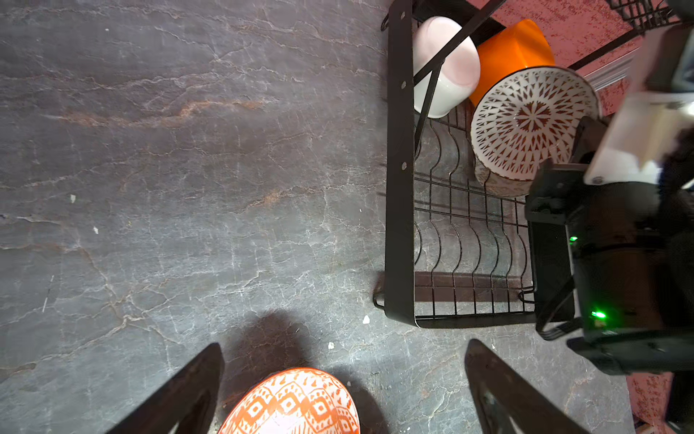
- If the camera swivels sideways, in which direction, left or right, does the dish rack at x=475, y=267 get centred before it is lost?
- Right
- Would a small pan to the right move the dish rack at x=475, y=267 closer to the edge of the picture?
- No
